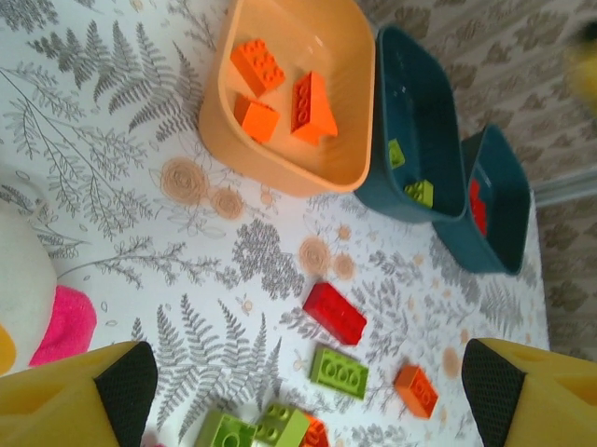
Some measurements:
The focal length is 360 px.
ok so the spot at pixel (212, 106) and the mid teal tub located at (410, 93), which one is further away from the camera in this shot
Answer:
mid teal tub located at (410, 93)
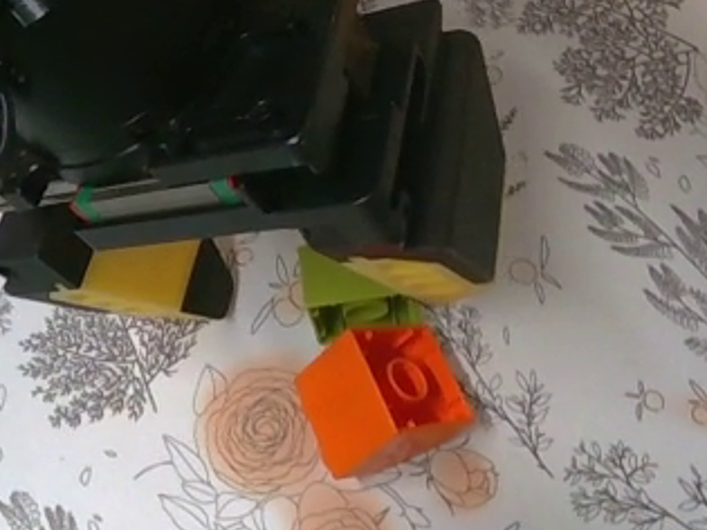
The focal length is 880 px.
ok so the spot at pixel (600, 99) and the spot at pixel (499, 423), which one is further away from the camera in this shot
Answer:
spot at pixel (600, 99)
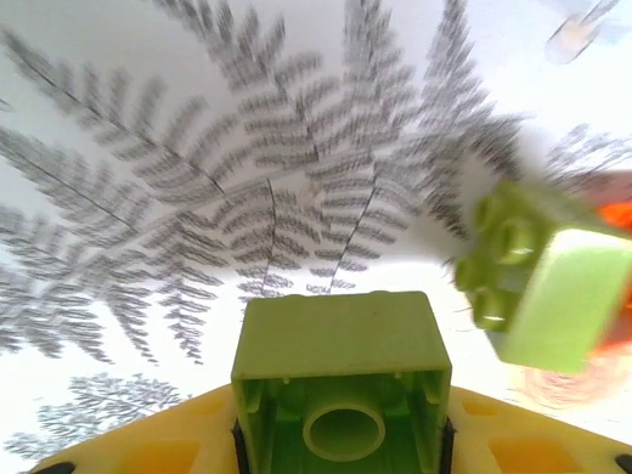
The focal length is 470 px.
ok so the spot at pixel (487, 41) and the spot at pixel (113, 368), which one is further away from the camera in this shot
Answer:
spot at pixel (113, 368)
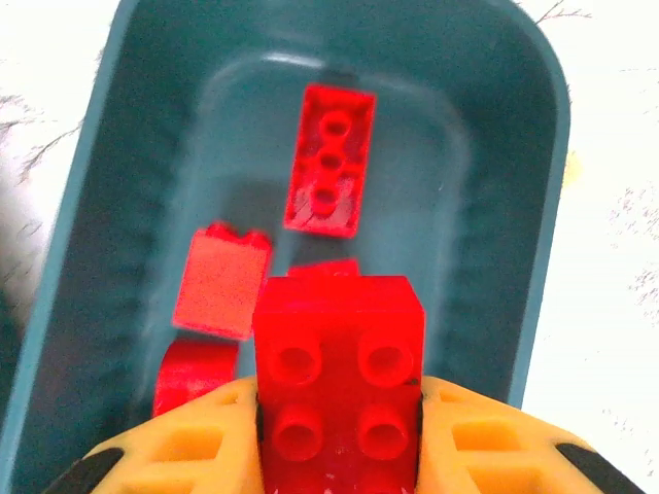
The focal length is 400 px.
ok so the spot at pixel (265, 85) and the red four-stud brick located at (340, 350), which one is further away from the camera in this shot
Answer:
spot at pixel (265, 85)
